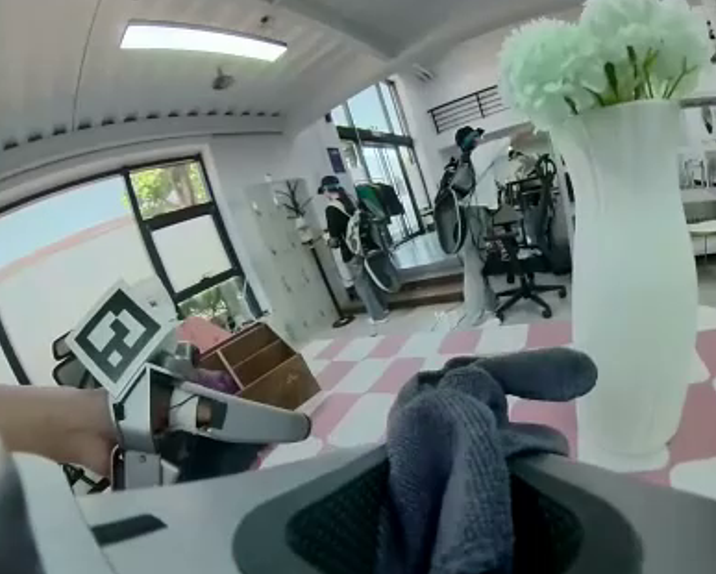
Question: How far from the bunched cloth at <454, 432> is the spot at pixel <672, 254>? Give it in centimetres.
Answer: around 14.8 cm

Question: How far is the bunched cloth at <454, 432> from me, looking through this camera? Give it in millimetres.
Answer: around 75 mm

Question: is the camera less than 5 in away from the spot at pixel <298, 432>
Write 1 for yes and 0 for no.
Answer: 0

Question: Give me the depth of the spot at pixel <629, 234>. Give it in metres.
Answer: around 0.100 m

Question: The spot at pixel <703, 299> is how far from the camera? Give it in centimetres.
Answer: around 89.7 cm

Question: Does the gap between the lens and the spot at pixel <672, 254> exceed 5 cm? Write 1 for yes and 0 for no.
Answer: 1

